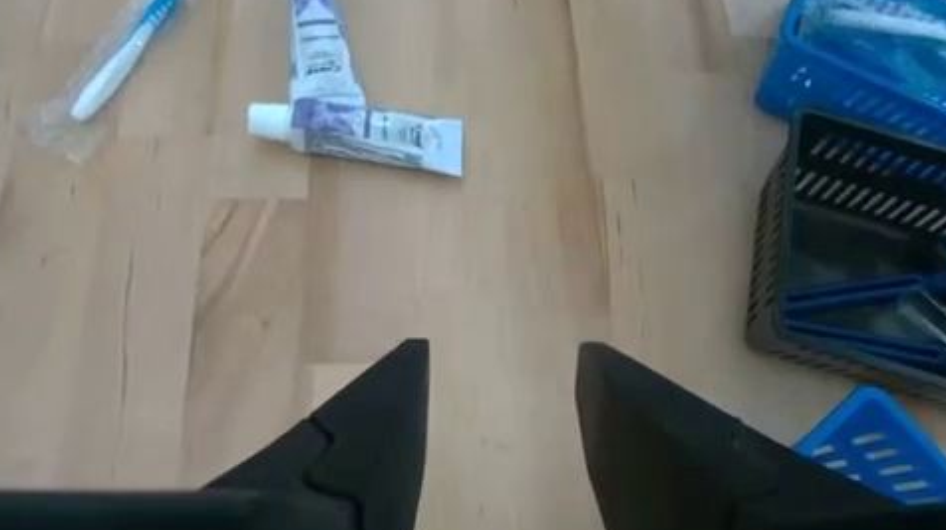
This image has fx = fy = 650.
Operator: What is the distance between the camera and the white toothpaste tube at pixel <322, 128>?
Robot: 0.295 m
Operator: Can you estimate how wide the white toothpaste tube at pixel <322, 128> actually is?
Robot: 0.023 m
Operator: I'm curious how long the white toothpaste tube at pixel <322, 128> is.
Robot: 0.100 m
